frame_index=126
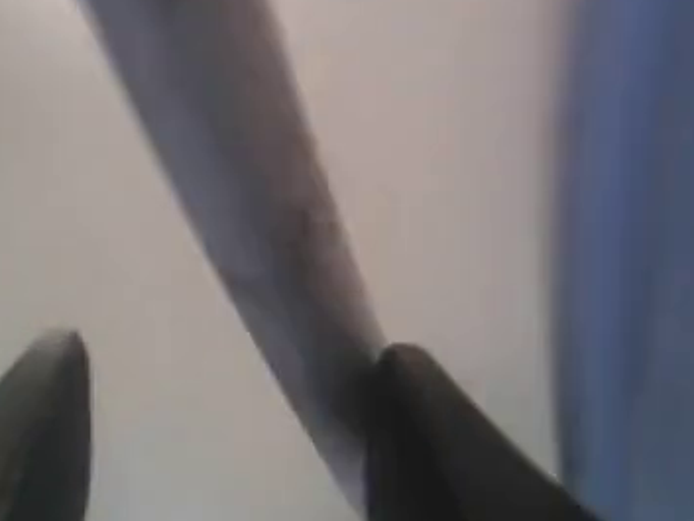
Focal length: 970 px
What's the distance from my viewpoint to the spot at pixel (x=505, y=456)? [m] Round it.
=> Roughly 0.10 m.
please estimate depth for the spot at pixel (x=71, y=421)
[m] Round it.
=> Somewhere near 0.10 m.
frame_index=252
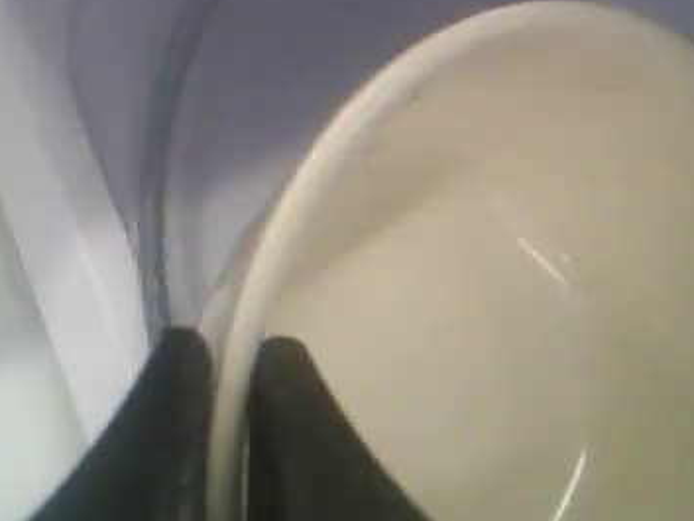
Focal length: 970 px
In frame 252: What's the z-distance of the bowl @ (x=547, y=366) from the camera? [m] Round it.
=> Maybe 0.18 m.
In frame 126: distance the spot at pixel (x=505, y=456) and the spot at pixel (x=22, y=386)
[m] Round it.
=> 0.05 m
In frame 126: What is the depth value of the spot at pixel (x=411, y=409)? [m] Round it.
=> 0.10 m.
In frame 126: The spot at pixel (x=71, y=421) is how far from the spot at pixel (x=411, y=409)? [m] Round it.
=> It's about 0.03 m.
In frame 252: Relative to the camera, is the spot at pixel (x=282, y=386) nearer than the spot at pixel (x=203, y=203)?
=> yes
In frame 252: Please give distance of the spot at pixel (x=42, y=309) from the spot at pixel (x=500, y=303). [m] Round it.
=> Approximately 0.13 m.
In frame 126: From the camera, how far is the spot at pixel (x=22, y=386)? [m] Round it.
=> It's about 0.10 m away.
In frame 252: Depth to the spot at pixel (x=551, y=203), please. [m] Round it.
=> Looks like 0.18 m.
